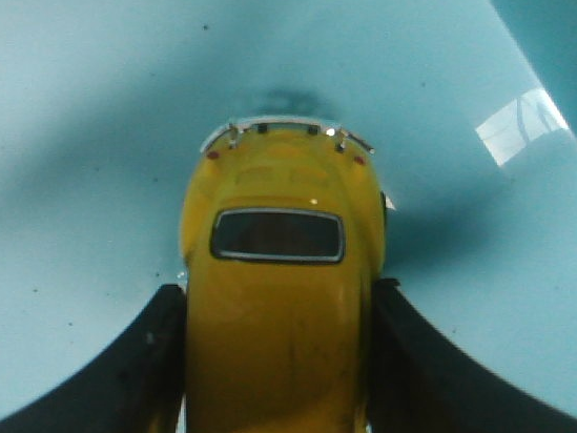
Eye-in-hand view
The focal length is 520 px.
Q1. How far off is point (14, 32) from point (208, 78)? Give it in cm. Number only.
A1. 5.2

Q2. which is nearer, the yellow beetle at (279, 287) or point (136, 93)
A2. yellow beetle at (279, 287)

